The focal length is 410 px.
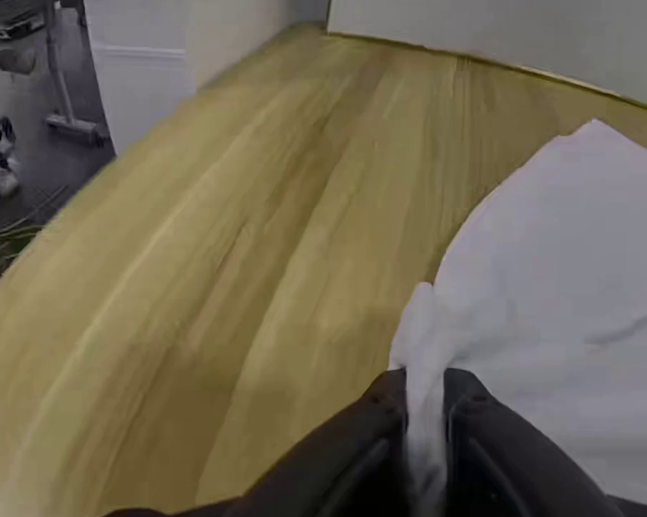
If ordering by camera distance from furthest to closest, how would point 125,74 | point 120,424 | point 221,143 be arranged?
point 125,74
point 221,143
point 120,424

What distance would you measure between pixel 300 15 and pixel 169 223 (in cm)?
47.1

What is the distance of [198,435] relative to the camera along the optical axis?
0.167 m

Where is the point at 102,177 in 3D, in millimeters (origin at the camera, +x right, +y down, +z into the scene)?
(-173, -56, 286)

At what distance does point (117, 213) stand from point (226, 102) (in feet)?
0.554

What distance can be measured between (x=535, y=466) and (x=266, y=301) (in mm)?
168

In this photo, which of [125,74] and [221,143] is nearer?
[221,143]

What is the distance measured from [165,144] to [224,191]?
87 millimetres

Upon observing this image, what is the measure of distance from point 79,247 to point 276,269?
132mm

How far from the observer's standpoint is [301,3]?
547 mm

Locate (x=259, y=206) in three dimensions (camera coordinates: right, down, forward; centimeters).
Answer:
(-4.3, -3.4, 26.7)

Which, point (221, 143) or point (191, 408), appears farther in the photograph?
point (221, 143)

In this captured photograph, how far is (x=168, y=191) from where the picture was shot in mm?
275

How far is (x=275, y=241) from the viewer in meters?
0.246

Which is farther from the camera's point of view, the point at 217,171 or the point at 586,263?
the point at 217,171

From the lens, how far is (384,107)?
0.375 m

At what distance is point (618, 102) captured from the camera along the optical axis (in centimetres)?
45.9

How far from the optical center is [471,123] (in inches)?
14.26

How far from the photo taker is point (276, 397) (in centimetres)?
18.0

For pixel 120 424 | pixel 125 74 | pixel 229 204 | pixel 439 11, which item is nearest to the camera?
pixel 120 424

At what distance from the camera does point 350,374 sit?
0.616ft

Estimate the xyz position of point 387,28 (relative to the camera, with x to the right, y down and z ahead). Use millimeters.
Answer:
(78, -326, 510)
